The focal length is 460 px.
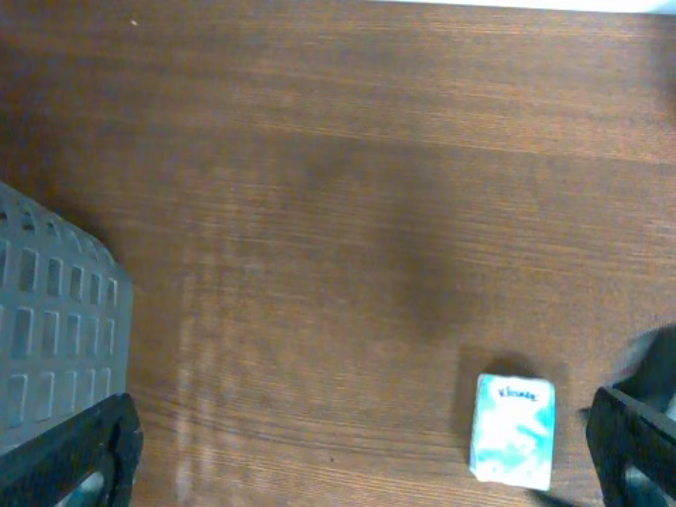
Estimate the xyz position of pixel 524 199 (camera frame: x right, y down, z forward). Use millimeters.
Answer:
(162, -47, 386)

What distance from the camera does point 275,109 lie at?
439 mm

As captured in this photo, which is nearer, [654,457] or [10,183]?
[654,457]

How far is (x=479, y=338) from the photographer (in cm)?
36.7

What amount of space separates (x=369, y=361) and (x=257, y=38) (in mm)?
331

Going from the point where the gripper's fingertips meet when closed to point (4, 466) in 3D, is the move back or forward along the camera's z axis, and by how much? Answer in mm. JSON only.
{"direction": "back", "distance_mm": 28}

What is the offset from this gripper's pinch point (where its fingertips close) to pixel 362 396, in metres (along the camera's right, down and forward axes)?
(0.015, 0.082, 0.276)

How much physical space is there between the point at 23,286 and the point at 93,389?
11.1cm

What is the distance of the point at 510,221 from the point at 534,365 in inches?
4.75

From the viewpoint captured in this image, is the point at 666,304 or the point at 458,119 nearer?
the point at 666,304

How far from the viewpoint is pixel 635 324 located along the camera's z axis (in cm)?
35.1

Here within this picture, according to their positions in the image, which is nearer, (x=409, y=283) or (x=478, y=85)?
(x=409, y=283)

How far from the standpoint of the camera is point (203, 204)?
428 mm

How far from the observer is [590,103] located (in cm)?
39.6

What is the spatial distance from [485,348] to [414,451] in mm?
99

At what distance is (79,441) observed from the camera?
78mm

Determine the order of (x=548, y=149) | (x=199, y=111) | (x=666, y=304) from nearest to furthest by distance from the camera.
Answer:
(x=666, y=304), (x=548, y=149), (x=199, y=111)

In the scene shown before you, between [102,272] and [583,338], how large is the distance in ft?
1.255

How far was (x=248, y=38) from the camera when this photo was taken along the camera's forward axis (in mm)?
461

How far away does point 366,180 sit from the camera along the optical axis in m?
0.411

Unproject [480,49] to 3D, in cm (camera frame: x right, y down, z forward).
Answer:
(13.5, -19.2, 42.2)

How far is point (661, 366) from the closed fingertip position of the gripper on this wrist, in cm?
12.6

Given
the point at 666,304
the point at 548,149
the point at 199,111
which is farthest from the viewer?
the point at 199,111

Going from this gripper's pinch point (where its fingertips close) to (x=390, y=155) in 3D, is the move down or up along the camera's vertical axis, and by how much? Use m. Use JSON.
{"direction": "up", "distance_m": 0.123}

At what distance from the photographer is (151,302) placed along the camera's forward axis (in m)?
0.415

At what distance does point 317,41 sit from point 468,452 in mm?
396

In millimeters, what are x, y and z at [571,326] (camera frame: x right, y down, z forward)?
(189, 59, 359)
